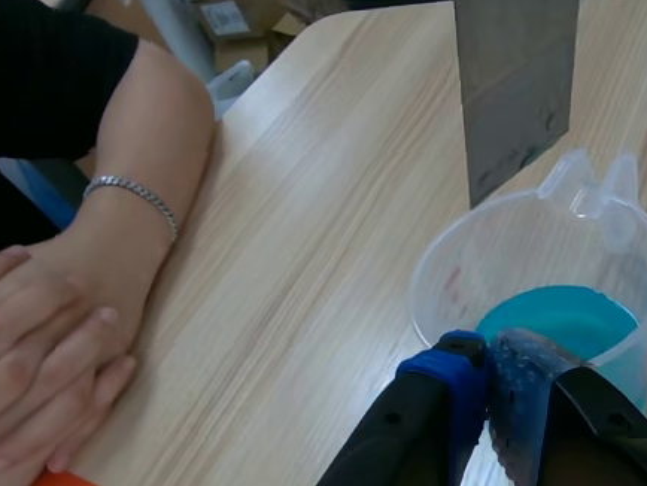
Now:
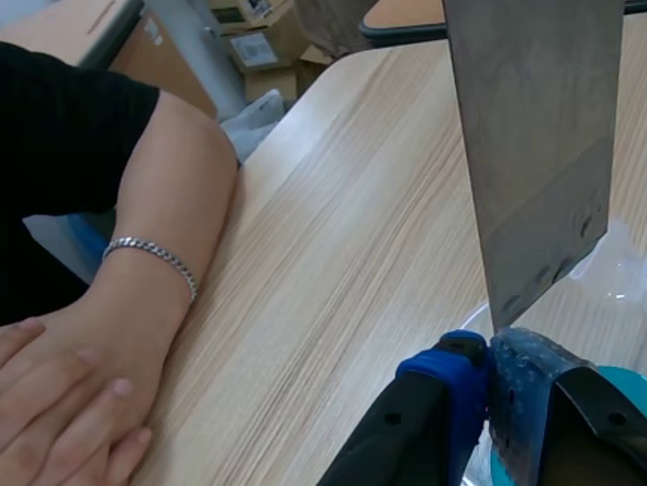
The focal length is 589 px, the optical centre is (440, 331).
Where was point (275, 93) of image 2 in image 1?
[245, 63]
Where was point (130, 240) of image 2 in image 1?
[112, 179]
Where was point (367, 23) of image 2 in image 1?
out of view
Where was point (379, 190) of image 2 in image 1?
[358, 141]
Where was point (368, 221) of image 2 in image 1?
[347, 170]
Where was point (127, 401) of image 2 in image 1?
[112, 329]
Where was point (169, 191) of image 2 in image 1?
[150, 135]
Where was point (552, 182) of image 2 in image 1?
[526, 68]
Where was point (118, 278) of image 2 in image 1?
[101, 213]
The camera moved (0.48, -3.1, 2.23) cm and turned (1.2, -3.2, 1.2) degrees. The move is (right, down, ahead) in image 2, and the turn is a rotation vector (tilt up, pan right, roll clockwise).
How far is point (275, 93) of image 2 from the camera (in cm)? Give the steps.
In image 1: (245, 63)
Lens distortion: small
With the camera's turn undone = (245, 63) rotated by (-1.2, 3.2, -1.2) degrees = (277, 86)
Shift in y = 86 - 93 = -7 px, too small to triangulate
Estimated depth ≈ 181.1 cm
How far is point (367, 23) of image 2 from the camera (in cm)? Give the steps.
In image 1: out of view, so can't triangulate
Estimated depth ≈ 63.4 cm
